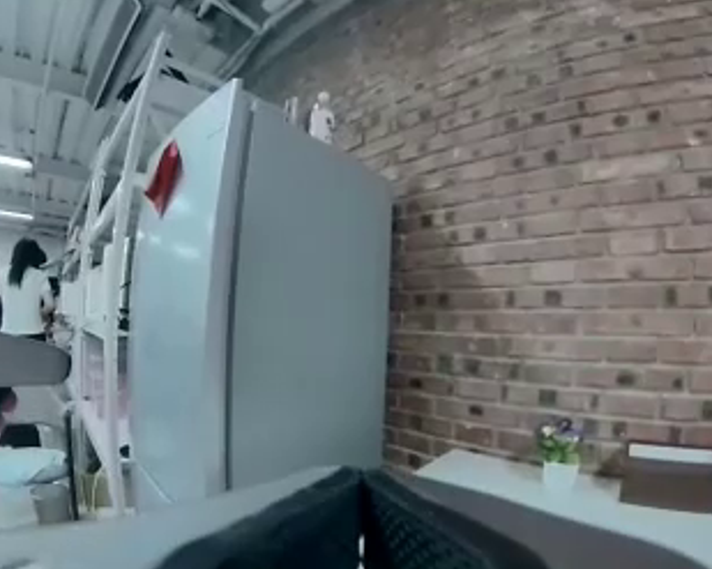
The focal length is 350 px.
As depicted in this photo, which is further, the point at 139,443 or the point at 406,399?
the point at 406,399

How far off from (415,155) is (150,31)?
174.4 centimetres

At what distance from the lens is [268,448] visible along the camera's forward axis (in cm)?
63.4

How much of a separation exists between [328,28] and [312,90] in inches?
13.45

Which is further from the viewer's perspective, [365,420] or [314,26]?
[314,26]

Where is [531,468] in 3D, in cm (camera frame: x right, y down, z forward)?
(40.6, 42.5, 68.9)

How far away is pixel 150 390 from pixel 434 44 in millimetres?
1313

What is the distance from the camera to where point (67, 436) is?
1.171 meters

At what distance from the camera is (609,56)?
0.667 meters

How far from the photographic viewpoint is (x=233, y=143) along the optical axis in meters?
0.595

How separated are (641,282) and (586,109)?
1.436 feet

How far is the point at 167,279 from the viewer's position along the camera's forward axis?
0.685 m

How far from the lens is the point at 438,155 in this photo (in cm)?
98.4

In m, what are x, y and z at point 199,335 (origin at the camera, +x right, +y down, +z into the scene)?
(-0.269, 0.085, 0.563)

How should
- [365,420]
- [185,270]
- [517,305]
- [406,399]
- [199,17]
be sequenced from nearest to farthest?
[185,270] < [517,305] < [365,420] < [406,399] < [199,17]

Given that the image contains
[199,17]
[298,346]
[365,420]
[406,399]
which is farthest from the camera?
[199,17]

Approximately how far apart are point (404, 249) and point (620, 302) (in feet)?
1.961

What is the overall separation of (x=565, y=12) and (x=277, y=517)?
121.2cm

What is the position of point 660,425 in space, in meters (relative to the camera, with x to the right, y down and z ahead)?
(0.634, 0.286, 0.547)

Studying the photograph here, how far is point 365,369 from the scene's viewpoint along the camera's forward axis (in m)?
0.883

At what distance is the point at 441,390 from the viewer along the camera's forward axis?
0.903 meters

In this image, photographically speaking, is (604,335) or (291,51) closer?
(604,335)

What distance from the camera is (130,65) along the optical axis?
181.3 centimetres
